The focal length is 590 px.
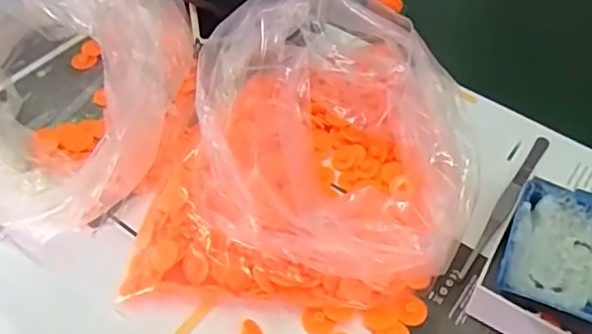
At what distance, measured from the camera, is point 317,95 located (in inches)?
19.34

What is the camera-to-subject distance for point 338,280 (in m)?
0.398

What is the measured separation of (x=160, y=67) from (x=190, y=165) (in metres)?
0.081

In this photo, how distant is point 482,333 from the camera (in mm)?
390

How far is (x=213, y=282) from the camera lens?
396mm

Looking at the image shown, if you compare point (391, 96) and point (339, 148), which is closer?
point (391, 96)

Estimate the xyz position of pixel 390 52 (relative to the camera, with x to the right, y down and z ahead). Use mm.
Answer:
(75, -91, 458)

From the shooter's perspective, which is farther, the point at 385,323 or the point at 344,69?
the point at 344,69

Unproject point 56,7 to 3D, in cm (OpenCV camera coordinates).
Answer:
(-20.0, -13.3, 49.0)

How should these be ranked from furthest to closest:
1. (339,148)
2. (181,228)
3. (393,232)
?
(339,148) → (181,228) → (393,232)

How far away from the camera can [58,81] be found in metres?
0.534

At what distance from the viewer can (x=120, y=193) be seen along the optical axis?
1.410ft

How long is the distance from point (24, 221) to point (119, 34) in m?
0.150

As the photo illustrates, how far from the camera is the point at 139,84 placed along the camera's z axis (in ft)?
1.426

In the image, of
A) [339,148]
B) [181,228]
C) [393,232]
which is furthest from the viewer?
[339,148]

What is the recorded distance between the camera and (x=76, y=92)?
1.728ft

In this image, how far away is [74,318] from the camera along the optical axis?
1.333ft

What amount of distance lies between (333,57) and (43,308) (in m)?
0.271

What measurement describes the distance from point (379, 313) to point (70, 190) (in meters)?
0.231

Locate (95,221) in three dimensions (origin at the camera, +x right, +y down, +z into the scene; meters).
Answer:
(-0.147, 0.040, 0.440)

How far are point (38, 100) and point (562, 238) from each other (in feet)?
1.445

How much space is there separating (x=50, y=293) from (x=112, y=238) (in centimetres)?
5.4

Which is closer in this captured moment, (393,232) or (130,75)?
(393,232)
